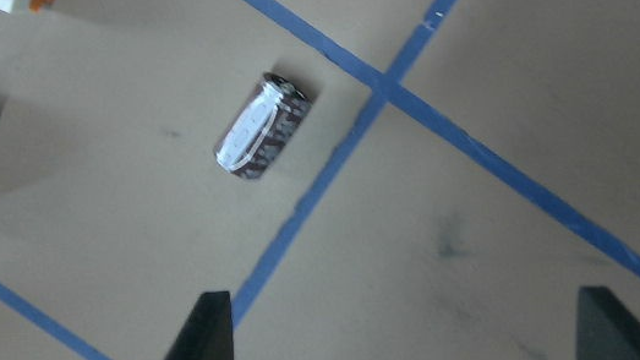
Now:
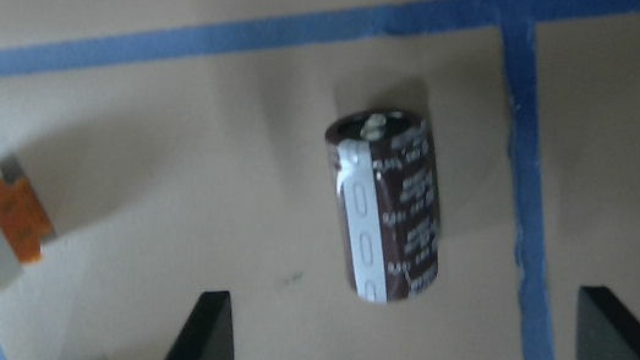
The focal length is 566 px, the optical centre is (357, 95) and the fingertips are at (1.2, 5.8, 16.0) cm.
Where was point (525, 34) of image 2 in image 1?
[380, 103]
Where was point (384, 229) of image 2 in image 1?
[259, 134]
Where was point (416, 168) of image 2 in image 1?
[293, 119]
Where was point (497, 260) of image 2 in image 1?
[287, 198]
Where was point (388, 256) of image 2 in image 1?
[249, 148]
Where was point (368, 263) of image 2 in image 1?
[235, 145]
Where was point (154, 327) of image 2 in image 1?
[59, 103]
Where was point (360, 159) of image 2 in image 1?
[274, 95]
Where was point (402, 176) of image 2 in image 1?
[286, 117]
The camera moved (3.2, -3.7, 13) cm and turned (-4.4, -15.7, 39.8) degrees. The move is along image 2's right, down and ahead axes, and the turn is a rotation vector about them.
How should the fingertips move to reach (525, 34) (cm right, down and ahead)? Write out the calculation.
Same point in image 1: (380, 103)
Lens distortion: small
With the camera's turn undone = (380, 103) rotated by (4.4, 15.7, -39.8) degrees = (513, -9)
Shift in y = -9 - 34 = -43 px
Pixels from centre = -9 - 95 = -104 px
Depth = (focal length * move down - pixels from centre * move ahead) / shift = (566 * (-3.7) - (-104) * 13) / (-43) = (-2094.2 - (-1352)) / (-43) = -742.2 / (-43) = 17.3 cm
Right of the camera = (x - centre x) * depth / focal length = (525 - 357) * 17.3 / 566 = 5.1 cm
Down from the camera = (y - centre y) * depth / focal length = (34 - 95) * 17.3 / 566 = -1.9 cm
Offset = (right, down, depth) - fingertips = (5.1, -1.9, 17.3) - (1.2, 5.8, 16.0) = (3.9, -7.7, 1.3) cm
Between the fingers? no
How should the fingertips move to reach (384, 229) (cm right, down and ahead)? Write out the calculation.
Same point in image 1: (259, 134)
Lens distortion: small
With the camera's turn undone = (259, 134) rotated by (4.4, 15.7, -39.8) degrees = (436, 95)
Shift in y = 95 - 229 = -134 px
Pixels from centre = 95 - 95 = 0 px
Depth = (focal length * move down - pixels from centre * move ahead) / shift = (566 * (-3.7) - 0 * 13) / (-134) = (-2094.2 - 0) / (-134) = -2094.2 / (-134) = 15.6 cm
Right of the camera = (x - centre x) * depth / focal length = (384 - 357) * 15.6 / 566 = 0.7 cm
Down from the camera = (y - centre y) * depth / focal length = (229 - 95) * 15.6 / 566 = 3.7 cm
Offset = (right, down, depth) - fingertips = (0.7, 3.7, 15.6) - (1.2, 5.8, 16.0) = (-0.5, -2.1, -0.4) cm
Between the fingers? no
